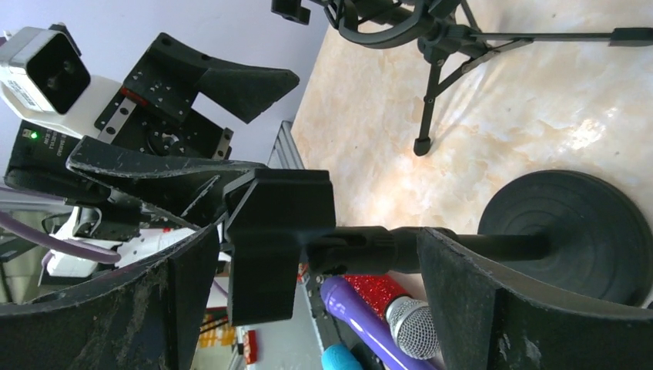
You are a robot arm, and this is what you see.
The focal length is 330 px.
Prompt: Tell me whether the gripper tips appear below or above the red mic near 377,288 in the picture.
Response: above

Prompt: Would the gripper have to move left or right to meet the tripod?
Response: right

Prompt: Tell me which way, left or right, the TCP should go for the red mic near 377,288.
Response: right

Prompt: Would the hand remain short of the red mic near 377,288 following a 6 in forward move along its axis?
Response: nope

